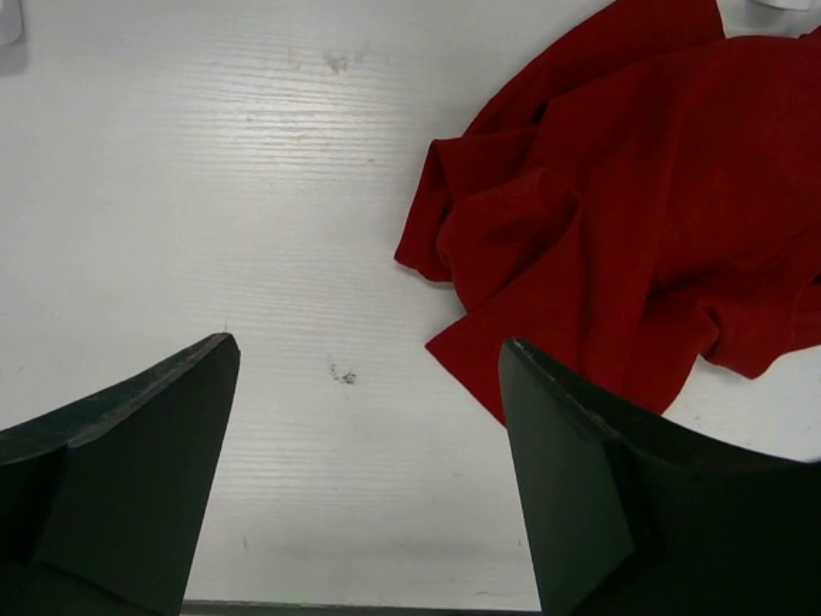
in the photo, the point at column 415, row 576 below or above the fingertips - below
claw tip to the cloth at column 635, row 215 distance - 20.2 centimetres
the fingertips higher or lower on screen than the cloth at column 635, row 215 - lower
